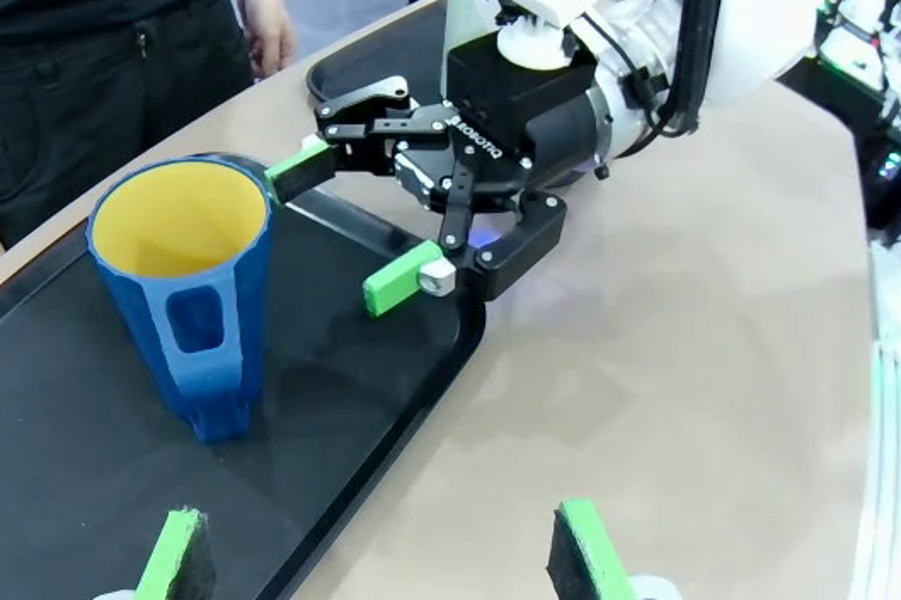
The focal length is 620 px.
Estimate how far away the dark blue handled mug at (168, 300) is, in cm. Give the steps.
Physical size ≈ 6.4 cm
Opposite edges: (114, 300), (263, 300)
Size in pixels = 263 − 114 = 149 px
Distance from the camera = focal length × physical size ÷ size in pixels = 620 × 6.4 ÷ 149 = 26.6 cm
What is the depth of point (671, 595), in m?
0.100
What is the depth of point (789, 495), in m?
0.326
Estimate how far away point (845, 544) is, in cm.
30.6
